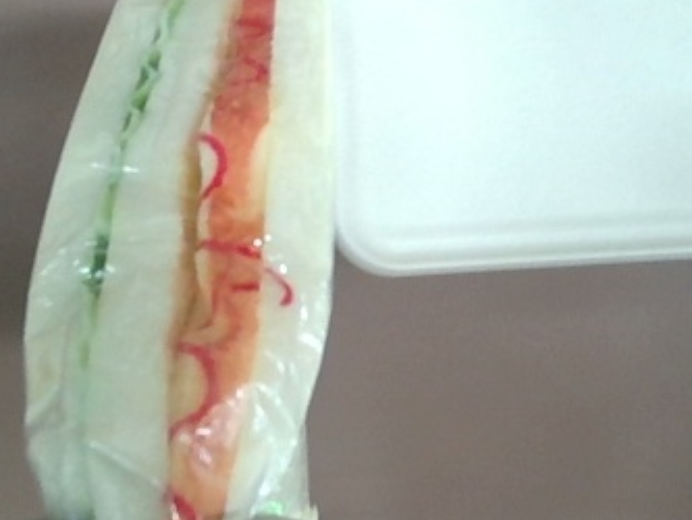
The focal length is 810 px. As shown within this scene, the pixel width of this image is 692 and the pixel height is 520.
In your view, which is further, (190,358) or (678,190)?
(678,190)

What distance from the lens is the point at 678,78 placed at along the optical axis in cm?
38.7

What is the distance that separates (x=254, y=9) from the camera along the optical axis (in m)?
0.165

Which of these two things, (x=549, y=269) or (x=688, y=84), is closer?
(x=688, y=84)

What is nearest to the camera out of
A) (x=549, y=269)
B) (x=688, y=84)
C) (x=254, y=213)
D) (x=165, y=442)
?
(x=165, y=442)

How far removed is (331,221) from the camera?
5.57 inches

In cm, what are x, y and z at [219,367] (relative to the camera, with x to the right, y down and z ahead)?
(-1.9, 1.6, 12.2)

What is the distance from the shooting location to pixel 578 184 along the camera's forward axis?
40.5 cm

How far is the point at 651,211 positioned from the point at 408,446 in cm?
18.0

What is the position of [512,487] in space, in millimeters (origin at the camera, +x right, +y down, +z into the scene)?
(94, 129, 479)

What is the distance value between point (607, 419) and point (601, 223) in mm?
119

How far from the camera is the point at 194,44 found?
0.160 meters

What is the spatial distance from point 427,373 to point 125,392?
335 millimetres

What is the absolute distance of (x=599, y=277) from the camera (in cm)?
42.8

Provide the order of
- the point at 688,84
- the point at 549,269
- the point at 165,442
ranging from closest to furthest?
the point at 165,442, the point at 688,84, the point at 549,269

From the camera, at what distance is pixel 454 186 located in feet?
1.308

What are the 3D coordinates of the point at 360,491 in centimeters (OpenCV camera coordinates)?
(0.7, 13.1, 47.0)

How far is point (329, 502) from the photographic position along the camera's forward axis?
0.471 meters

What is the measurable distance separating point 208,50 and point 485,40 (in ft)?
0.785

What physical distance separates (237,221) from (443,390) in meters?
0.330

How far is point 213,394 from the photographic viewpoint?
0.395 ft

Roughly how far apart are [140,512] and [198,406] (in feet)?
0.054

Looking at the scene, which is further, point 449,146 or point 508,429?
point 508,429
